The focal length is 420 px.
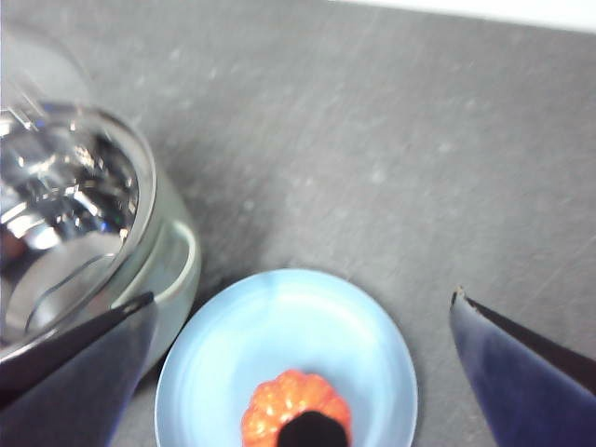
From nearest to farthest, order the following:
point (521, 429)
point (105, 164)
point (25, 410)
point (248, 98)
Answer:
point (25, 410)
point (521, 429)
point (105, 164)
point (248, 98)

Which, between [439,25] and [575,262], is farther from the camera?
[439,25]

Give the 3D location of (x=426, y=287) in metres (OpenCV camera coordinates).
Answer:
(0.113, 0.060, 0.390)

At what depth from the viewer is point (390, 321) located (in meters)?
0.346

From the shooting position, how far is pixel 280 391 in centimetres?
29.1

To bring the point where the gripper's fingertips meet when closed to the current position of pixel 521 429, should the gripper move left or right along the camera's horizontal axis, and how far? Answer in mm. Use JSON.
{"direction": "right", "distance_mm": 49}

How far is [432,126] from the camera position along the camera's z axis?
19.98 inches

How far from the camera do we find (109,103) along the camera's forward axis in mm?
574

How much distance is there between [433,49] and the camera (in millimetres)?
592

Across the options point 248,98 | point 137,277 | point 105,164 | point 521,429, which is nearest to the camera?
point 521,429

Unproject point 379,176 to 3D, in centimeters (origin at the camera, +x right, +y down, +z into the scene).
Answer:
(8.3, -5.1, 46.9)

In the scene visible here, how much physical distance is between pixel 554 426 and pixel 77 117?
0.381 meters

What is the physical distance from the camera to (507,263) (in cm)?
39.7

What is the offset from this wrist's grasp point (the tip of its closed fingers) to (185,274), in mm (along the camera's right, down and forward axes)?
(-79, 8, 143)

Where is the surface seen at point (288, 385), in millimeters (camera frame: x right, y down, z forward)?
(-12, 113, 293)

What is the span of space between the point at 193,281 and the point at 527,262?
306 millimetres

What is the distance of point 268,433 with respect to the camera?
0.898 ft

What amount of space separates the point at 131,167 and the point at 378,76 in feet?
1.188

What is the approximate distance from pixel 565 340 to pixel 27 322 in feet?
1.548

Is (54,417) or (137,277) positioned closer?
(54,417)

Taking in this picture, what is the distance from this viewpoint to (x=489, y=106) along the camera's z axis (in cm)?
51.9

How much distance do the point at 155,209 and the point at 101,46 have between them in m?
0.495

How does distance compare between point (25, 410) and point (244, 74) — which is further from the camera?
point (244, 74)

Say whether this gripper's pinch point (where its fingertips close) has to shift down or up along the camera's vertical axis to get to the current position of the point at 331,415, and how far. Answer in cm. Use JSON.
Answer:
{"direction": "down", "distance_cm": 10.3}

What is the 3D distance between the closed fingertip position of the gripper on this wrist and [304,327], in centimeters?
24.7

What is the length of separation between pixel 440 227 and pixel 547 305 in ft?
0.380

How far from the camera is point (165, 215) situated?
306mm
